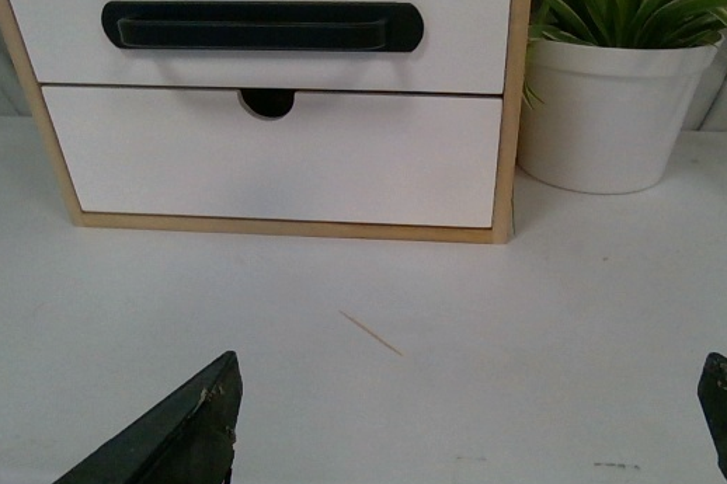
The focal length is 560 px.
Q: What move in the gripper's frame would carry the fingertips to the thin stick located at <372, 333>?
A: 1.3 in left; 6.0 in down; 7.7 in forward
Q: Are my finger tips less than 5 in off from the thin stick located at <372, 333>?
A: No
